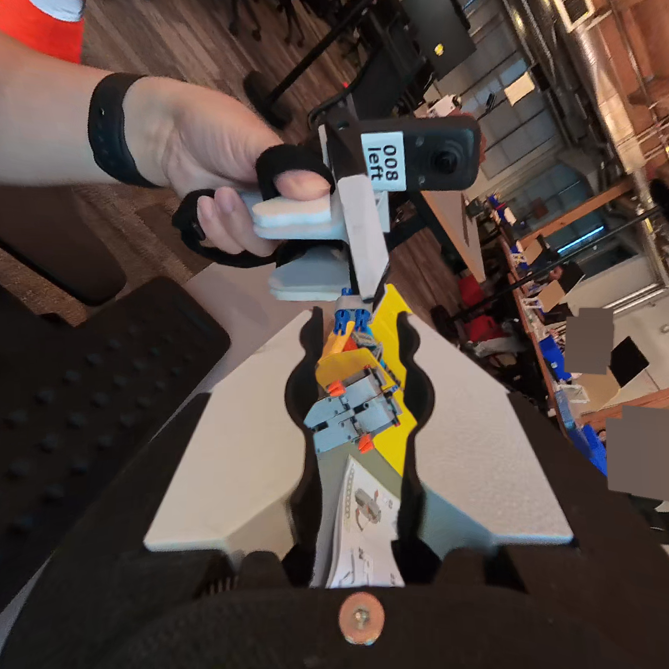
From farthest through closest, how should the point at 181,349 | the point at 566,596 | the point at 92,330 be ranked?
the point at 181,349 → the point at 92,330 → the point at 566,596

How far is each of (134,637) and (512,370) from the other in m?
3.855

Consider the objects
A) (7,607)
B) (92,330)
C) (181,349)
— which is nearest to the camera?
(7,607)

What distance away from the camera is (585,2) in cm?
477.5

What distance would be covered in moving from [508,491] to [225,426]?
0.192 feet

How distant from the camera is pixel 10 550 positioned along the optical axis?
229 millimetres

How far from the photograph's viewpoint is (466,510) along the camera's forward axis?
64mm

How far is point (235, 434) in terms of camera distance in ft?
0.277

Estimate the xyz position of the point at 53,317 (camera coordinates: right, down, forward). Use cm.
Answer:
(-33.2, -1.8, 50.2)

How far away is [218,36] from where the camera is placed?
265.9 centimetres

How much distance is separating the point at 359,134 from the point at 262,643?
0.205 meters

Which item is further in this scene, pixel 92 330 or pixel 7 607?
pixel 92 330

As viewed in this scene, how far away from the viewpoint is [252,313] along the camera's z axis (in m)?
0.512

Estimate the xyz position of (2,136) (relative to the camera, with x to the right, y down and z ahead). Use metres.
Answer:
(-0.225, -0.135, 0.296)

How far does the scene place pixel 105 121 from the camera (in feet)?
0.870

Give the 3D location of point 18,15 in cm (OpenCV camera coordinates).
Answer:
(-66.8, -68.0, 92.9)

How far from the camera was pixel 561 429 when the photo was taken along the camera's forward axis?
2.101 meters

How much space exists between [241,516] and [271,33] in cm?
443.0

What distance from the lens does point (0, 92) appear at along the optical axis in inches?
11.36

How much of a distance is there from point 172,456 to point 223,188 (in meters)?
0.184

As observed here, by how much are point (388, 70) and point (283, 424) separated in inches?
83.20

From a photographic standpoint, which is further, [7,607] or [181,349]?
[181,349]
